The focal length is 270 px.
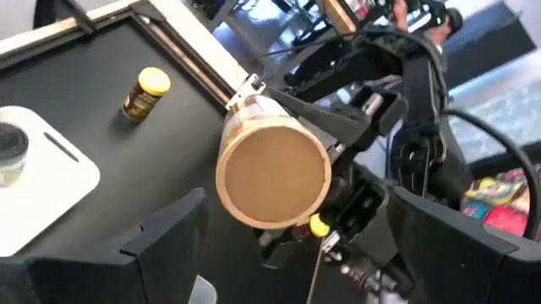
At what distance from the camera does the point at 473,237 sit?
6.5 centimetres

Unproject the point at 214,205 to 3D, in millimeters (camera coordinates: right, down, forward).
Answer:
(-124, 108, 576)

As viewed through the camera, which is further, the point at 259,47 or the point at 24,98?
the point at 259,47

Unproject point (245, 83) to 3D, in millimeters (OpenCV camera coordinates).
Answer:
(-78, -201, 772)

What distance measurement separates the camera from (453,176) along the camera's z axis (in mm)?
259

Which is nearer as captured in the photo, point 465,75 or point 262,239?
point 262,239

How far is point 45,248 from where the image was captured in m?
0.372

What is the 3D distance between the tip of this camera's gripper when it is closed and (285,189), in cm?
3.7

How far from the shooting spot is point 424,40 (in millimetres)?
365

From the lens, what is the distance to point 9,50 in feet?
1.366

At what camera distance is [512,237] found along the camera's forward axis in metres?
0.066

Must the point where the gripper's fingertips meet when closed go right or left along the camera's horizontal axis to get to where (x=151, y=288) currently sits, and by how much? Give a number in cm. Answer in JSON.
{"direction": "left", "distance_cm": 3.9}

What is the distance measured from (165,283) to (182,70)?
66.3 centimetres

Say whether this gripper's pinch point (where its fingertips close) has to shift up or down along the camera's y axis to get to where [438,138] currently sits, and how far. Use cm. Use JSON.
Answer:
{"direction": "up", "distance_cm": 3.5}

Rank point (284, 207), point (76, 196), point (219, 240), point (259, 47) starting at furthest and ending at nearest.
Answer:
1. point (259, 47)
2. point (219, 240)
3. point (76, 196)
4. point (284, 207)

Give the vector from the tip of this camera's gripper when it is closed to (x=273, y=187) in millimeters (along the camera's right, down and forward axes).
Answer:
(-10, -2, 35)

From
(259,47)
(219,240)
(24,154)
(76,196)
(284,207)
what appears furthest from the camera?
(259,47)

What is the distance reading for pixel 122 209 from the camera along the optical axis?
0.455 metres

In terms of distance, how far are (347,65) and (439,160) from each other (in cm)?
27.0

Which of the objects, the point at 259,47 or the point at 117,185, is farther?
the point at 259,47

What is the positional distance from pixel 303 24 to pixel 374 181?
3.040 m

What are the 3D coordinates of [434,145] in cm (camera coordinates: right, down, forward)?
(15.4, -0.8, 25.8)

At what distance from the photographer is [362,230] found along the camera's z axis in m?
0.204

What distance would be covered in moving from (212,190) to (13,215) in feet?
1.028

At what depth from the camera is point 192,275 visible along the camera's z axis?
8.6 cm

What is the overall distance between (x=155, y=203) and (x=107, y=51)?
1.067 feet
